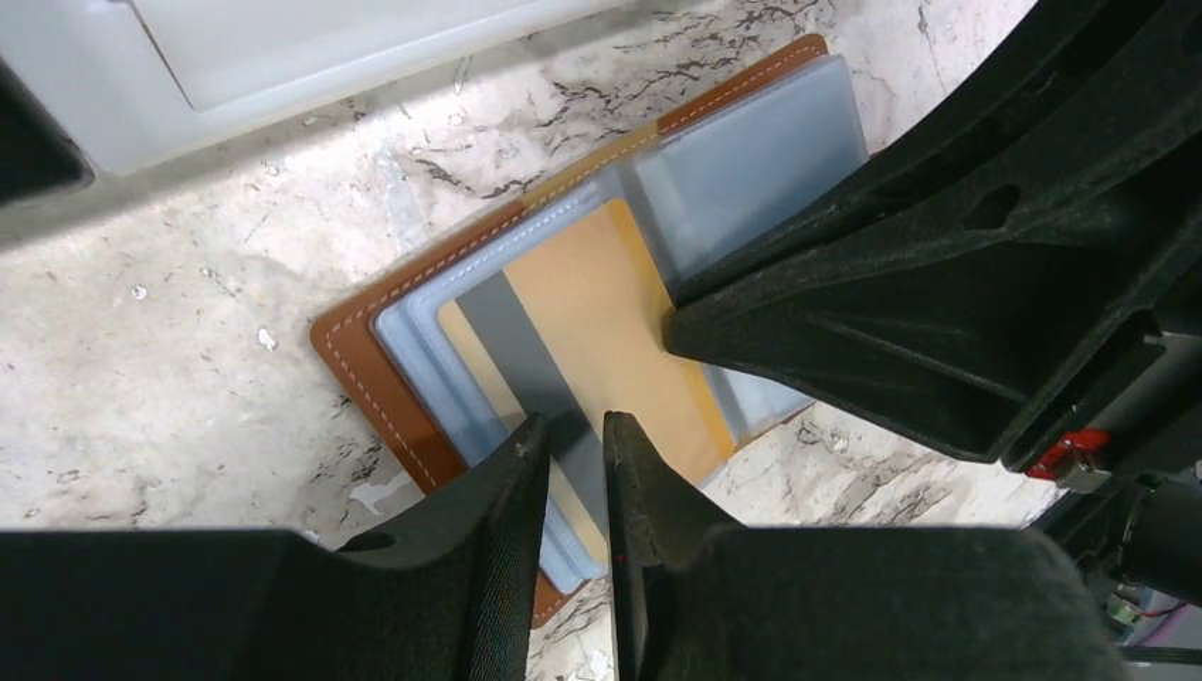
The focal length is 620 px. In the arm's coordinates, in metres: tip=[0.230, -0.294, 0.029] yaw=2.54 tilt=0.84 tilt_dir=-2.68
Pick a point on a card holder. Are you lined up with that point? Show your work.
Card holder: pixel (362, 372)
Spot straight below the gripper: (561, 416)
Gap right in the image ≈ -0.045 m
Gap up in the image ≈ 0.015 m
Image right, in the arm's axes = (cos(yaw), sin(yaw)) = (cos(2.54), sin(2.54)) = (-0.824, 0.566)
Image up, in the arm's axes = (-sin(yaw), cos(yaw)) = (-0.566, -0.824)
Move = gap right × image right + gap up × image up = -0.045 × (-0.824, 0.566) + 0.015 × (-0.566, -0.824) = (0.029, -0.038) m
Target = tip + move = (0.230, -0.294) + (0.029, -0.038) = (0.259, -0.332) m
Distance to move = √(0.029² + (-0.038)²) = 0.048 m
Lined up (within 0.02 m)? 0.048 ≥ 0.02, so no
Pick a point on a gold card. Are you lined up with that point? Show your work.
Gold card: pixel (603, 319)
Spot straight below the gripper: (561, 416)
Gap right in the image ≈ 0.012 m
Gap up in the image ≈ 0.024 m
Image right, in the arm's axes = (cos(yaw), sin(yaw)) = (cos(2.54), sin(2.54)) = (-0.824, 0.566)
Image up, in the arm's axes = (-sin(yaw), cos(yaw)) = (-0.566, -0.824)
Move = gap right × image right + gap up × image up = 0.012 × (-0.824, 0.566) + 0.024 × (-0.566, -0.824) = (-0.023, -0.013) m
Target = tip + move = (0.230, -0.294) + (-0.023, -0.013) = (0.207, -0.307) m
Distance to move = √((-0.023)² + (-0.013)²) = 0.026 m
Lined up (within 0.02 m)? 0.026 ≥ 0.02, so no
